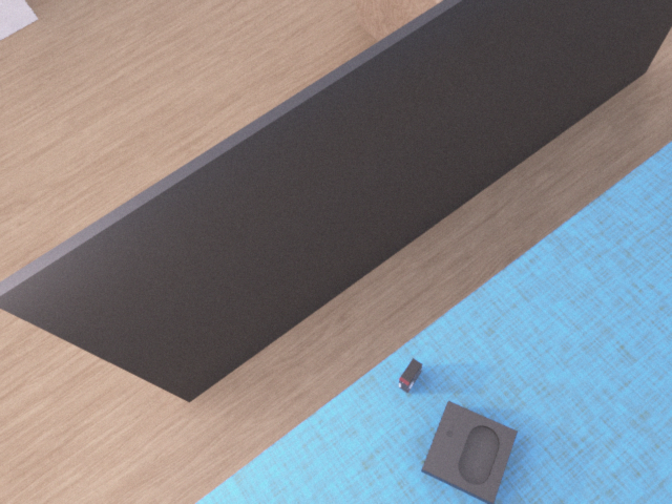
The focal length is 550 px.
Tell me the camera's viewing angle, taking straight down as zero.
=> 25°
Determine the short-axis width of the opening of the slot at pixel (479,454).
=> 4.0 cm
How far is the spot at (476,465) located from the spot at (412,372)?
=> 13.9 cm
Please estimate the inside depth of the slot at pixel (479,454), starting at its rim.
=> 1.0 cm
